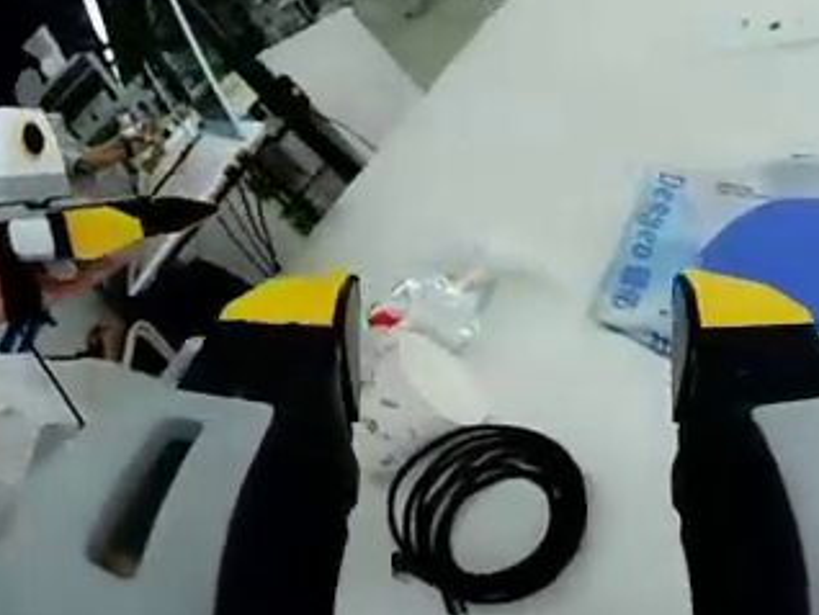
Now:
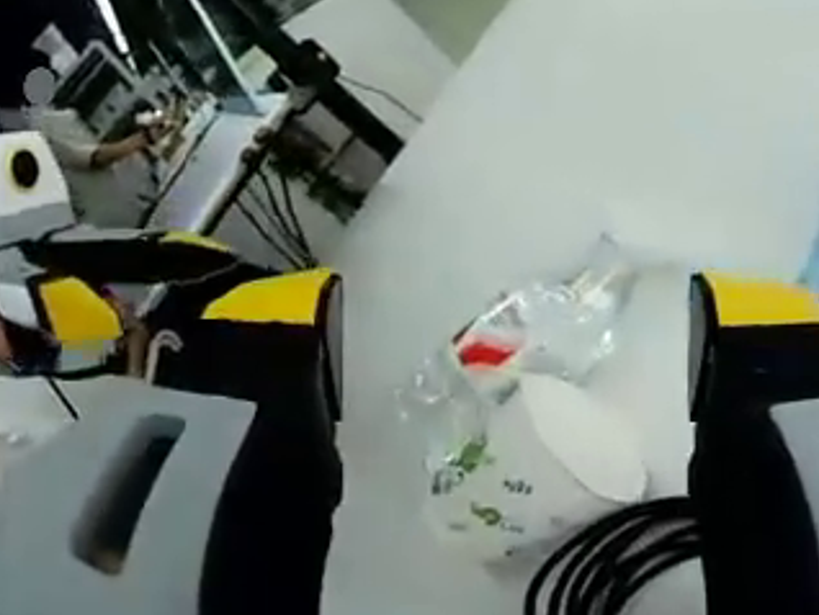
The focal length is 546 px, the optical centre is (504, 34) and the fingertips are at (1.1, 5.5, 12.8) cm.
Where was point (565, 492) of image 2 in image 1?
[421, 413]
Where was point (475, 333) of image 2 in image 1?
[382, 305]
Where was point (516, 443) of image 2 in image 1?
[393, 378]
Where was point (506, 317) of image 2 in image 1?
[402, 295]
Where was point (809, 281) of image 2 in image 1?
[605, 291]
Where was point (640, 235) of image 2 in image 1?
[500, 250]
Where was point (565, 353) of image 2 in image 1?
[439, 325]
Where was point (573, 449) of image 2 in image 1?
[434, 388]
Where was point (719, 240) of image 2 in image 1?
[548, 256]
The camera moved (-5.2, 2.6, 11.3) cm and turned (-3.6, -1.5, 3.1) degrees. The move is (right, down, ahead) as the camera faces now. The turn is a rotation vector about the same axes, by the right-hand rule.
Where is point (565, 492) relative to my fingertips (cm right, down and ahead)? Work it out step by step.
Match in image 1: (421, 413)
Lens distortion: too large to triangulate
Depth ≈ 14.3 cm
Right of the camera ≈ 2.2 cm
Down from the camera ≈ 16.6 cm
Offset = (right, down, depth) - fingertips = (2.2, 16.6, 14.3) - (1.1, 5.5, 12.8) = (1.1, 11.1, 1.5) cm
Between the fingers? no
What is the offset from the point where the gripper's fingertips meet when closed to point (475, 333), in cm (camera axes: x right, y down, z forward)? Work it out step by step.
Match in image 1: (382, 305)
Lens distortion: too large to triangulate
Depth ≈ 23.4 cm
Right of the camera ≈ -1.4 cm
Down from the camera ≈ 14.4 cm
Offset = (right, down, depth) - fingertips = (-1.4, 14.4, 23.4) - (1.1, 5.5, 12.8) = (-2.5, 8.9, 10.6) cm
Between the fingers? no
